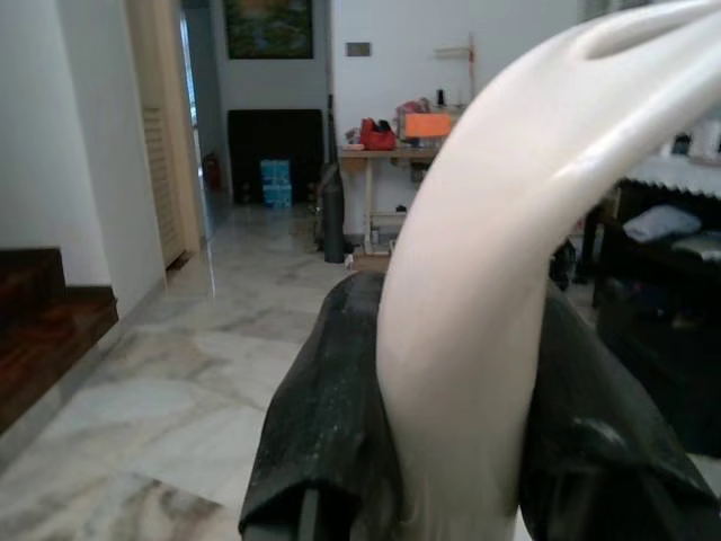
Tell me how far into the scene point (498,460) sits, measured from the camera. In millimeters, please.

61 mm

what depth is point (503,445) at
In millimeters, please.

60 mm

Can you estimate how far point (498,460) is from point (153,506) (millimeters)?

1308 mm

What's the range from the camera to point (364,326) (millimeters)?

66 mm

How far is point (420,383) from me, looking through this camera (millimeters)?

55 mm

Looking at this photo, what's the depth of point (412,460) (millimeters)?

60 mm

